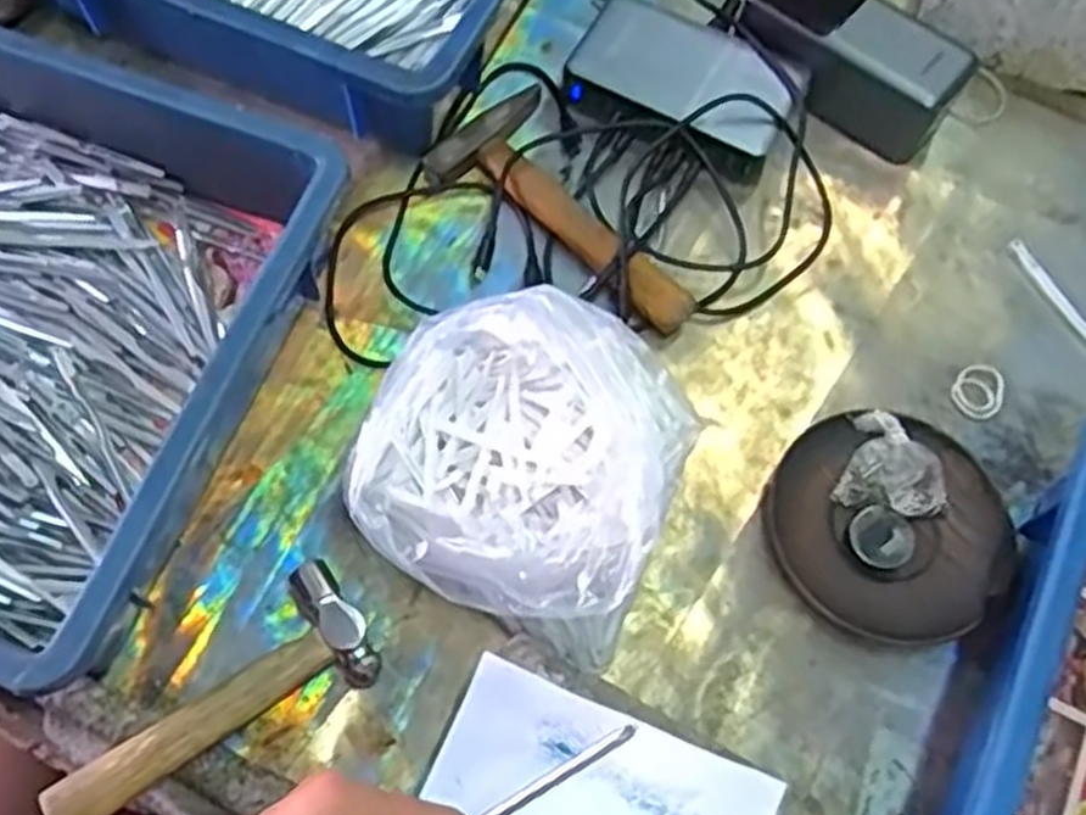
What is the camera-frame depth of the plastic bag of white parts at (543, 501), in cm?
44.3
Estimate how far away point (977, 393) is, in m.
0.516
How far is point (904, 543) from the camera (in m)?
0.474
